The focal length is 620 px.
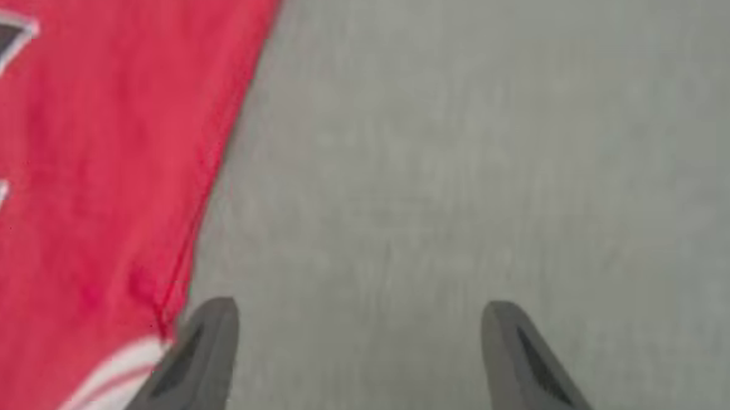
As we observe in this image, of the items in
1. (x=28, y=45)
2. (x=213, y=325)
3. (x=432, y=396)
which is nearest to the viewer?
(x=213, y=325)

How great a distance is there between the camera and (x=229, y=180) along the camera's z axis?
0.24 metres

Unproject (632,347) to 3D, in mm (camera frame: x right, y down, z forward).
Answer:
(91, 49, 212)

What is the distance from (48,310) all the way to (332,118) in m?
0.13

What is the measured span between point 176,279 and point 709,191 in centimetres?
20.3

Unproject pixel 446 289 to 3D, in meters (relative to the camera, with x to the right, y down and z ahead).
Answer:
(0.028, 0.030, 0.219)

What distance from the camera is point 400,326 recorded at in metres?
0.21

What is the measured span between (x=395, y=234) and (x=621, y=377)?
0.09 m

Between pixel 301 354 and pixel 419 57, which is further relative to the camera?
pixel 419 57

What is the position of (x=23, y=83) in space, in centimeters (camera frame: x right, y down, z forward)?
(-14.3, -5.1, 25.5)

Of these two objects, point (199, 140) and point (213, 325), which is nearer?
point (213, 325)

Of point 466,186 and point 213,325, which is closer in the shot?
point 213,325

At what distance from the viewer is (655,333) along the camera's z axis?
8.45 inches

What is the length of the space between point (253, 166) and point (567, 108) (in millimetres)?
130

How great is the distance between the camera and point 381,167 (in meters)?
0.24

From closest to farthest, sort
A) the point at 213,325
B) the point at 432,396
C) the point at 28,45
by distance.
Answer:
the point at 213,325, the point at 432,396, the point at 28,45

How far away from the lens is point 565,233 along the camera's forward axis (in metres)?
0.23

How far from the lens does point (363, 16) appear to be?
278 millimetres

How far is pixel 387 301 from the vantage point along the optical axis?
0.710ft

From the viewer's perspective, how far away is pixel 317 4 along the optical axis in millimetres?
282

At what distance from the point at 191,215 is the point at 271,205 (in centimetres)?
2.9

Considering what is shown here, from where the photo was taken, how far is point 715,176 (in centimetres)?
24.6

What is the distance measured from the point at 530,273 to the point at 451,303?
0.103ft
